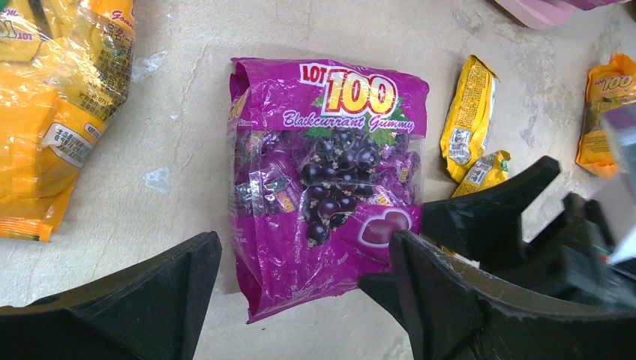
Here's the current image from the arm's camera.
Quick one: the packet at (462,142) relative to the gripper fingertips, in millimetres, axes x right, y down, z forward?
148, -66, 175
